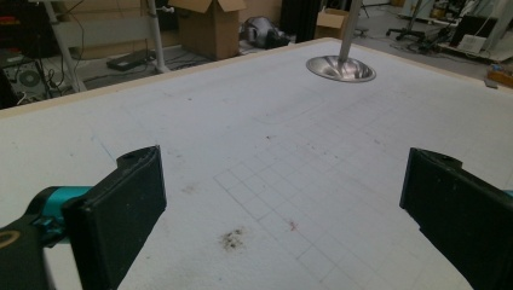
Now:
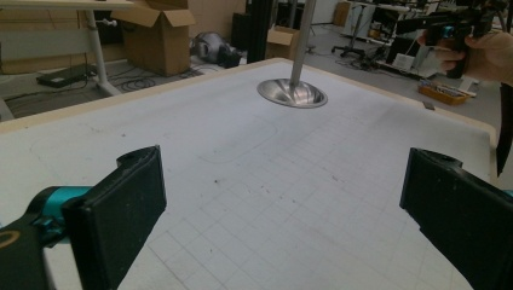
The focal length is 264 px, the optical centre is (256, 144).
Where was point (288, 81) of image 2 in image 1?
[337, 57]
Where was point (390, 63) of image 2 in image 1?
[454, 46]
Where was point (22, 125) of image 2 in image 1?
[113, 89]
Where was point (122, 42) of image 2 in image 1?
[177, 29]
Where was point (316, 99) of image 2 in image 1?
[364, 75]
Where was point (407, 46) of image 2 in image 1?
[477, 26]
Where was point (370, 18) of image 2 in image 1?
out of view
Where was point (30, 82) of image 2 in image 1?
[102, 66]
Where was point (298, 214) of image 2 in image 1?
[340, 167]
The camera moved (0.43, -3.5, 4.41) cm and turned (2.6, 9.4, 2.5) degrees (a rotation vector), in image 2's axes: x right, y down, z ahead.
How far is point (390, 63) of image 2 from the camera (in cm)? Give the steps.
Same point in image 1: (454, 46)
Lens distortion: small
Without the rotation = (454, 46) rotated by (-2.6, -9.4, -2.5) degrees = (387, 61)
Shift in x = 387 - 390 = -3 px, too small to triangulate
Estimated depth ≈ 331.0 cm
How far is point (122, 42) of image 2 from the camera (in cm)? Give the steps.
Same point in image 1: (177, 29)
Lens distortion: small
Without the rotation = (177, 29) rotated by (-2.6, -9.4, -2.5) degrees = (124, 41)
Shift in x = 124 - 122 = 2 px, too small to triangulate
Estimated depth ≈ 235.7 cm
